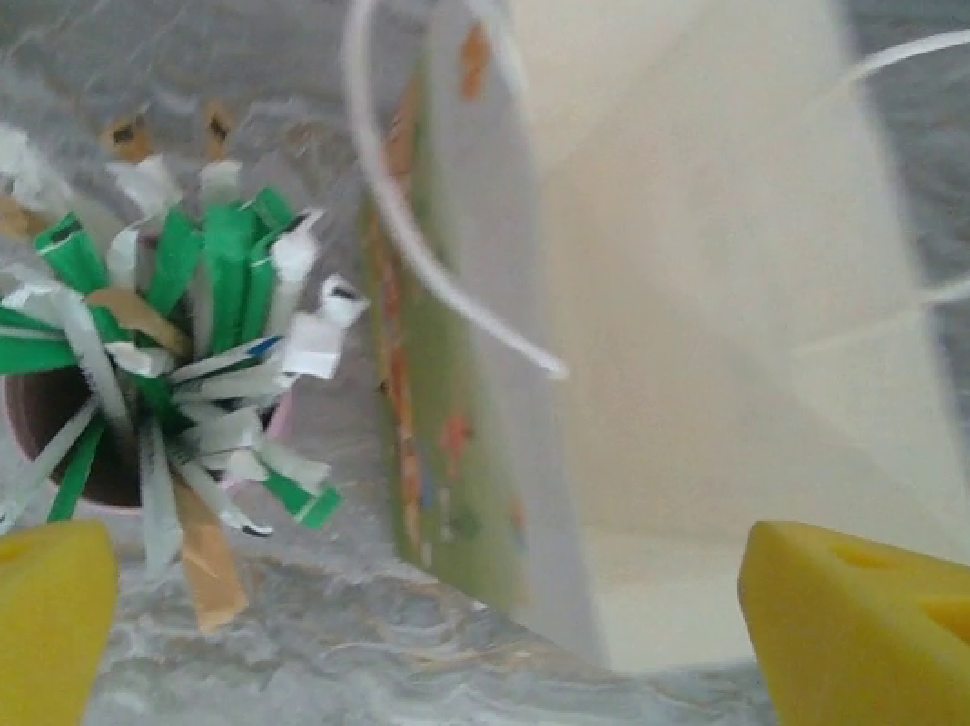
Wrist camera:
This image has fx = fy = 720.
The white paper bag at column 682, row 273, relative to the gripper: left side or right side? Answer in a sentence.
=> In this image, the white paper bag at column 682, row 273 sits on the gripper's right.
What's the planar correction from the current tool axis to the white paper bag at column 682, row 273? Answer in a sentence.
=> The alignment correction needed for the white paper bag at column 682, row 273 in the end effector's frame is 4.1 in right and 1.8 in down.
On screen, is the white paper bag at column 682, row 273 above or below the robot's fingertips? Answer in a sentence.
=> The white paper bag at column 682, row 273 appears above the robot's fingertips in the frame.
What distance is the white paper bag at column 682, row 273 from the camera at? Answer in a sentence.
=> The estimated depth of the white paper bag at column 682, row 273 from the camera is 11.5 in.
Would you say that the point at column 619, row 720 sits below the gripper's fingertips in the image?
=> Yes.
